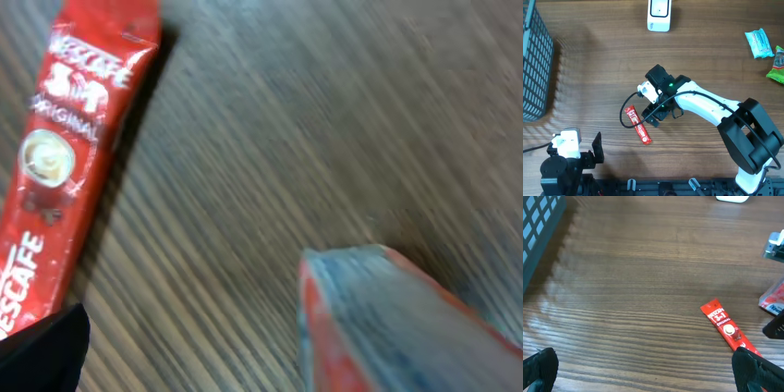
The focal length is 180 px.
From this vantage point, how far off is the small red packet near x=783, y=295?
Estimated at 277 millimeters.

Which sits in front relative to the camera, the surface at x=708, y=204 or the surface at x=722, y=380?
The surface at x=722, y=380 is closer to the camera.

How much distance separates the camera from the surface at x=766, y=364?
It's roughly 73 millimeters from the lens.

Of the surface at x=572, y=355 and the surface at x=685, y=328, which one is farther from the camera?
The surface at x=685, y=328 lies farther out.

